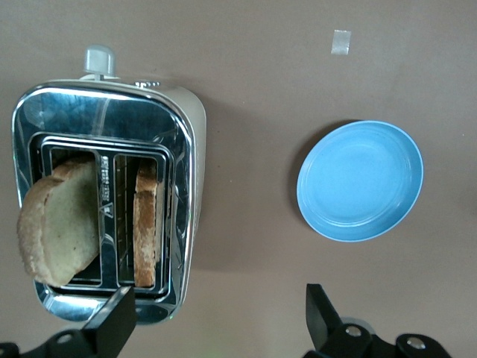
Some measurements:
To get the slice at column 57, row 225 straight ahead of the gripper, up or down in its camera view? Up
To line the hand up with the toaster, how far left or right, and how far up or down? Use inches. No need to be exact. 3 in left, 4 in up
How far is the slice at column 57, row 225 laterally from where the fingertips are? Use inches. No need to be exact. 5 in left
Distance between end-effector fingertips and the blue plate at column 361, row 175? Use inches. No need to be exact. 14 in
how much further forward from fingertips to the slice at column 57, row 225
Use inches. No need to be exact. 3 in
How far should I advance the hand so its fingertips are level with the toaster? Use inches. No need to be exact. 3 in
